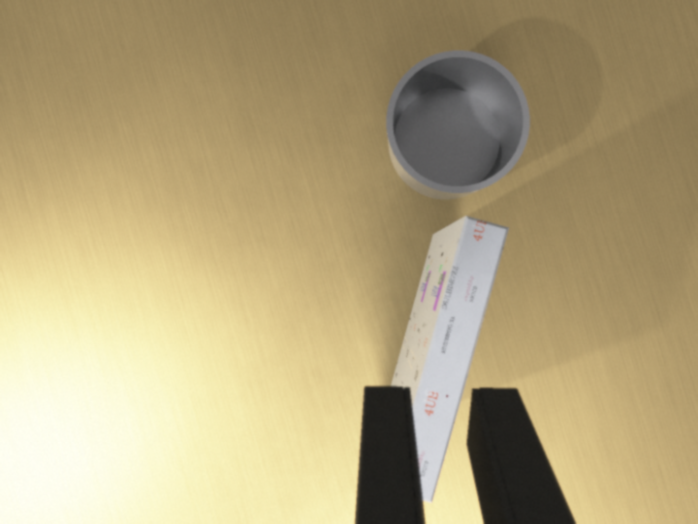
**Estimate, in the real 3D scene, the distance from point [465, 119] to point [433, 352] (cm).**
13.4 cm

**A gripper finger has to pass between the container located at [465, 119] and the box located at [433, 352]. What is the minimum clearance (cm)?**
1.4 cm

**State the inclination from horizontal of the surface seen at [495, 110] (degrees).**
86°

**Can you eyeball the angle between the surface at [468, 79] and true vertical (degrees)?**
3°

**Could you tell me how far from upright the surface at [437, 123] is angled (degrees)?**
90°

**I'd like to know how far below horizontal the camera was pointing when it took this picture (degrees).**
88°

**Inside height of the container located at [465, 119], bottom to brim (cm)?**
3.7 cm

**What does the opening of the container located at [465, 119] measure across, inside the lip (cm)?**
4.9 cm

